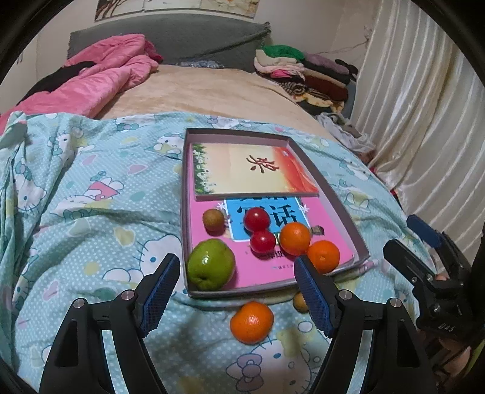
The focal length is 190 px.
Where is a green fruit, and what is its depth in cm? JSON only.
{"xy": [211, 263], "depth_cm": 14.7}
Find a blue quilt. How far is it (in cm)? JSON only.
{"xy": [90, 198], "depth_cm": 19.4}
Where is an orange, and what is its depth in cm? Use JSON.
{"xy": [251, 323], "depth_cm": 13.6}
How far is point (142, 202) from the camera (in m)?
0.20
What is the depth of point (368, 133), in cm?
132.7
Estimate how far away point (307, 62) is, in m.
1.23
